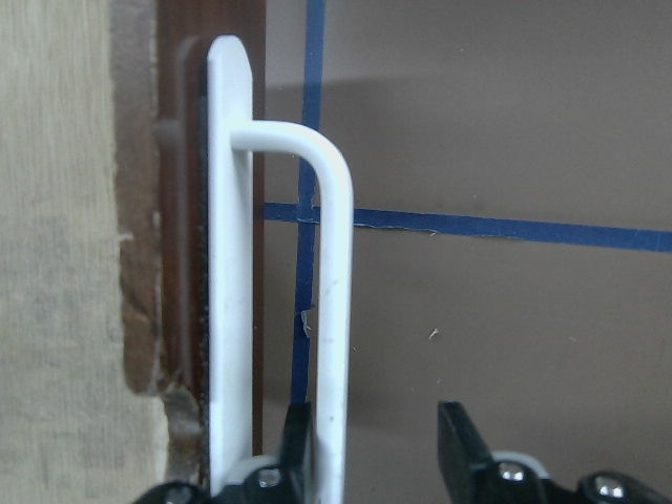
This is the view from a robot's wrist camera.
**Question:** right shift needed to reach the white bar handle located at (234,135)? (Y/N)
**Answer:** N

